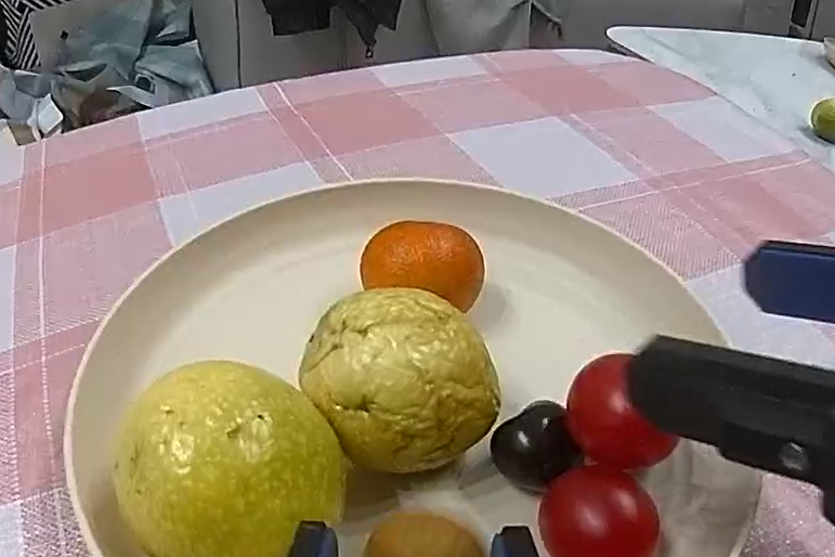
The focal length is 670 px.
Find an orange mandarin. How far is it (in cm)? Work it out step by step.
Position in the image: (421, 264)
Endpoints: (365, 246), (485, 275)
Span in pixels = √((485 − 365)² + (275 − 246)²) = 123 px
Actual span ≈ 3.9 cm
Distance from the camera = focal length × actual span ÷ span in pixels = 670 × 3.9 ÷ 123 = 21.2 cm
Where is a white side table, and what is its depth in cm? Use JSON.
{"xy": [744, 70], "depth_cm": 72.6}
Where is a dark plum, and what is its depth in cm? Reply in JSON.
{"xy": [533, 443], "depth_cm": 16.8}
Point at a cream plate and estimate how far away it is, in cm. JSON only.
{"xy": [258, 256], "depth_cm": 23.3}
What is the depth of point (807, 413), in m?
0.097
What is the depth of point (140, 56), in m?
1.346
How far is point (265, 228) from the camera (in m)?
0.233
